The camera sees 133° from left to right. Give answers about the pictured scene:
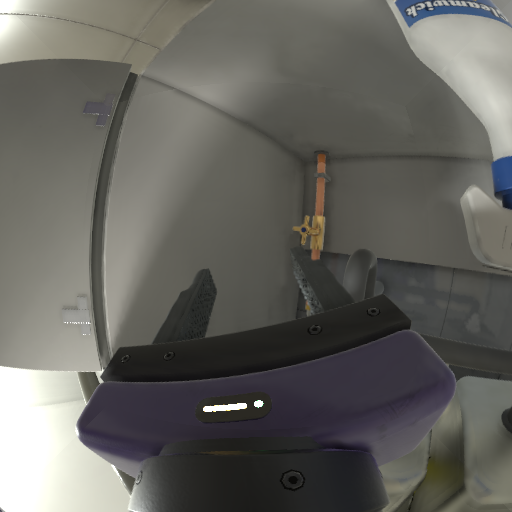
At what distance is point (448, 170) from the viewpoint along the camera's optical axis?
37.7cm

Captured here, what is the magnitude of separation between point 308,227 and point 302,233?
21 mm

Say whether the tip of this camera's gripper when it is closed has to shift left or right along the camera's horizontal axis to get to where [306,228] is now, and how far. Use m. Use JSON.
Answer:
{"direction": "right", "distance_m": 0.124}

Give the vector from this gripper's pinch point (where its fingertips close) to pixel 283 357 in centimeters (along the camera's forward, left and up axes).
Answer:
(-12.7, -1.1, -1.6)

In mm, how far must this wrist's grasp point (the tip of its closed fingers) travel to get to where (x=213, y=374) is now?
130

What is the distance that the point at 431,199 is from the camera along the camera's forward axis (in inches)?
16.41

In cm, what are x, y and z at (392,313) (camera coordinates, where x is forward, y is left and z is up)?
(6.0, -4.4, -1.8)

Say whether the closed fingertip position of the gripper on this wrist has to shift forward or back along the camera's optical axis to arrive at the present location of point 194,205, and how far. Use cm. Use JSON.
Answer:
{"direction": "forward", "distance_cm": 19.4}

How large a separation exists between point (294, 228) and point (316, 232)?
62mm

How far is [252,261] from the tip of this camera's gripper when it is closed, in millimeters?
331

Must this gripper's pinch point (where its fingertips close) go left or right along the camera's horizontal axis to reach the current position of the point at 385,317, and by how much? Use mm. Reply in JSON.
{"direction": "right", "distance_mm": 44}

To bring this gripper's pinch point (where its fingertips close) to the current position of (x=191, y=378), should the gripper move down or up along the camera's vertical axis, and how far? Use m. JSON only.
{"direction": "down", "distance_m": 0.024}

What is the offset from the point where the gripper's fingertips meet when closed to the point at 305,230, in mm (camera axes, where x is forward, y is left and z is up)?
(331, -121, 74)

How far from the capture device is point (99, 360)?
262 millimetres

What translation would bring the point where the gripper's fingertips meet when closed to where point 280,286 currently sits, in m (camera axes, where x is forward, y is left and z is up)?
(0.435, -0.073, -0.074)

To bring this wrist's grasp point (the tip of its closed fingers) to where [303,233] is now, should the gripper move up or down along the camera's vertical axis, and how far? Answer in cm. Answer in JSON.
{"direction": "up", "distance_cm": 6.7}

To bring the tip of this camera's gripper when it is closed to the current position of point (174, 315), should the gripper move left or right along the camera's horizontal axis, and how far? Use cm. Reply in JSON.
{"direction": "left", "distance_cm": 4.3}

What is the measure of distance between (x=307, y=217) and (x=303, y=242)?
6.1 cm

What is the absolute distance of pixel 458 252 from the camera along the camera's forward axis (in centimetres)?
37.4

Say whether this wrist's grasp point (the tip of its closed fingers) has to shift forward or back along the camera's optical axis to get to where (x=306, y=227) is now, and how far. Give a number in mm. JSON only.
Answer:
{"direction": "forward", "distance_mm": 332}
